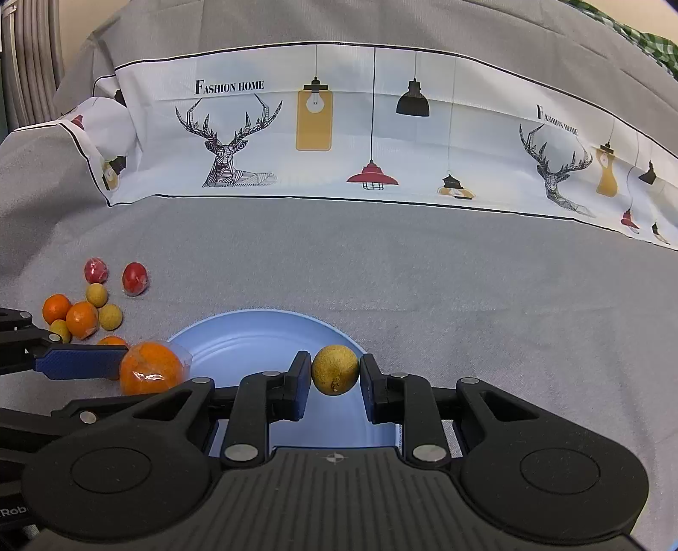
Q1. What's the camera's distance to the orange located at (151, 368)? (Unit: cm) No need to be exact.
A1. ~13cm

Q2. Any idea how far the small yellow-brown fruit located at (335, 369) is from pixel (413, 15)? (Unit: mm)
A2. ~558mm

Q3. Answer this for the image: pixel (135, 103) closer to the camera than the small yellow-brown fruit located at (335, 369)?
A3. no

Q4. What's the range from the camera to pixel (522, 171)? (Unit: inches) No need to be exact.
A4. ~20in

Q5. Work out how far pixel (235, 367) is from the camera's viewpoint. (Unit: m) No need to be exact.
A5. ~0.24m

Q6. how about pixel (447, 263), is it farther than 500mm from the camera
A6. no

